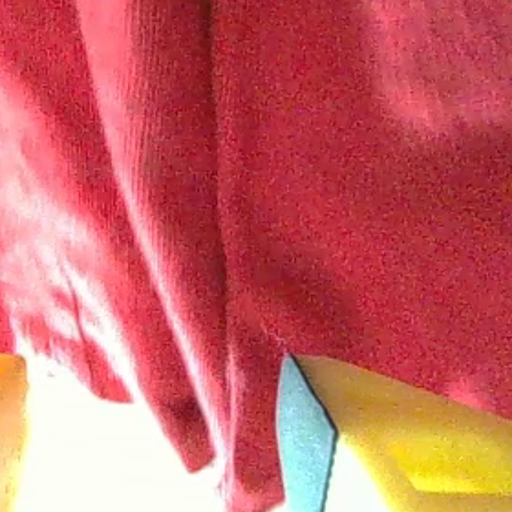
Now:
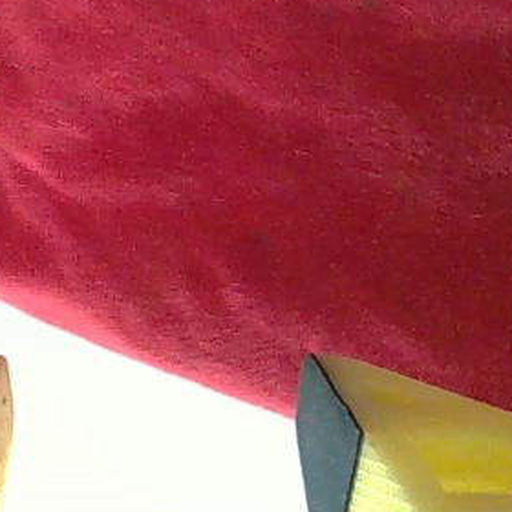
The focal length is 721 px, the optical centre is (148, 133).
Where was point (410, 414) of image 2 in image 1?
on the gripper
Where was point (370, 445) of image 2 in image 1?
on the gripper
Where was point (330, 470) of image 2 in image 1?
on the gripper
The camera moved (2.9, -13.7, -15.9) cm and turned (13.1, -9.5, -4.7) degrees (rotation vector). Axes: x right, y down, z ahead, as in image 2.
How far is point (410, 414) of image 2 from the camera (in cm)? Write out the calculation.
Match in image 1: it moves with the camera, so can't triangulate
Depth ≈ 7.3 cm
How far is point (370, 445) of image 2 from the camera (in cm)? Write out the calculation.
Match in image 1: it moves with the camera, so can't triangulate
Depth ≈ 6.8 cm
